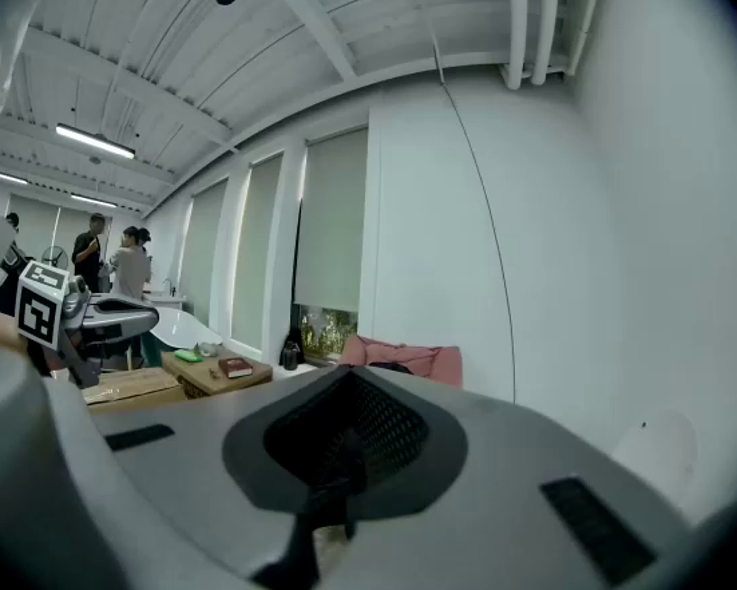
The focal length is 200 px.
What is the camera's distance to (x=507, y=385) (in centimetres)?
92.9

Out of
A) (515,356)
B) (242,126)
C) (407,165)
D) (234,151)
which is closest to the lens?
(515,356)

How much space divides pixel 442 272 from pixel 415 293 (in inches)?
7.35

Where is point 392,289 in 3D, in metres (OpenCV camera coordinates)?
(0.140, -0.030, 1.171)

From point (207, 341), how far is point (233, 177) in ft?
6.51

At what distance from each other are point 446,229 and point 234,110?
2542 mm

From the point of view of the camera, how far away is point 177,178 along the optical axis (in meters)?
2.41

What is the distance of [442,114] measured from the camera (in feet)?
3.34

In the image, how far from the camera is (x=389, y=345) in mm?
1139

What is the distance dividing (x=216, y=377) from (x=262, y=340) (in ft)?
1.94

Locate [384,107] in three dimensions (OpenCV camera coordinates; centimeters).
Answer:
(15.6, -142.5, 117.2)

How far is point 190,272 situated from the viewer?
2519 mm

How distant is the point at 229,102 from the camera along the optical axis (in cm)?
126.4

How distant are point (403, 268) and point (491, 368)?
2.367ft

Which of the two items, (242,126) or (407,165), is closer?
(407,165)

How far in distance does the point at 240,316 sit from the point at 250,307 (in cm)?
23.3

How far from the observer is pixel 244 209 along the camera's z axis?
2022 millimetres

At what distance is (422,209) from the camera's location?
3.604 feet

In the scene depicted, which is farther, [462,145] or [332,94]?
[332,94]

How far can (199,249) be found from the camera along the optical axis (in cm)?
240.9

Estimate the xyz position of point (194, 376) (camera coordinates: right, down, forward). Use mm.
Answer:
(-987, 508, 908)

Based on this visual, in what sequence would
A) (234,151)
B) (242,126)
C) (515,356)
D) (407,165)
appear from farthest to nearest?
1. (234,151)
2. (242,126)
3. (407,165)
4. (515,356)

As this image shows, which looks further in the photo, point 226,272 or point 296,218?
point 226,272
